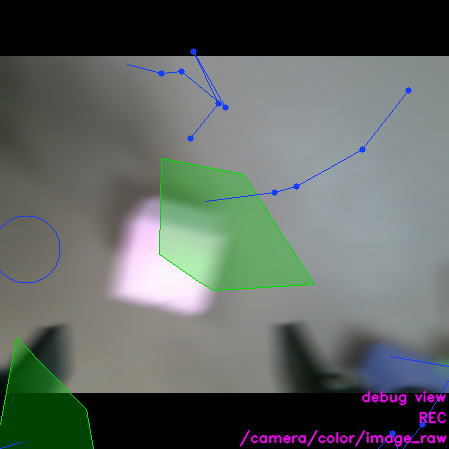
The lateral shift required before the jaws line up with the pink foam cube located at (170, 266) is 0.6 centimeters to the left.
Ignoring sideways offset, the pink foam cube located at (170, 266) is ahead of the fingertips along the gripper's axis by 8.4 centimeters.
